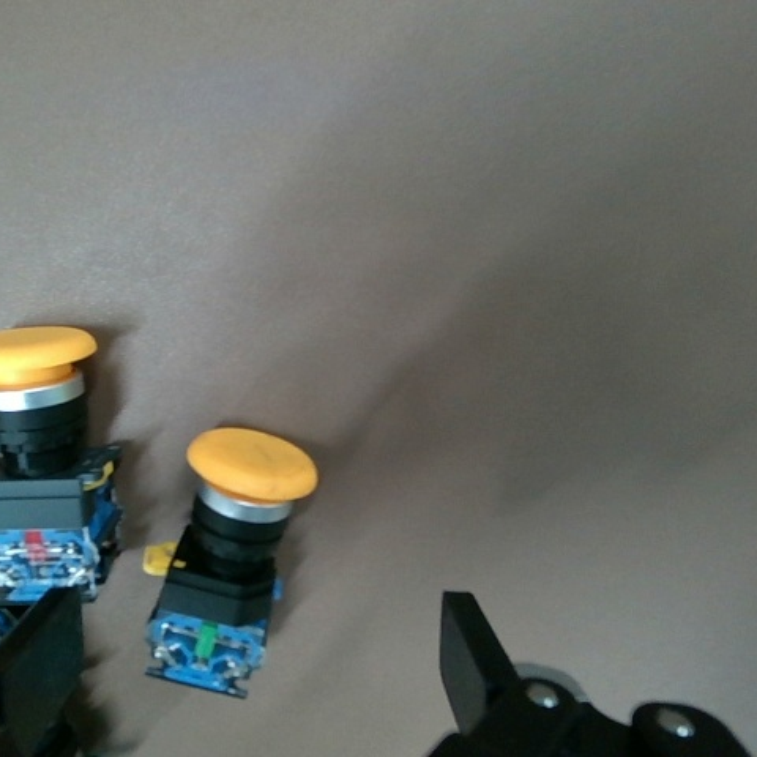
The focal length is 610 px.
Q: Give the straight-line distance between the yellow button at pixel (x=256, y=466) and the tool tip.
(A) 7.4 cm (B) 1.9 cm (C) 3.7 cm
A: (C)
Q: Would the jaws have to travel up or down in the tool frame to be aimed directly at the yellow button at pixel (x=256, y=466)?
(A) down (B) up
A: (B)
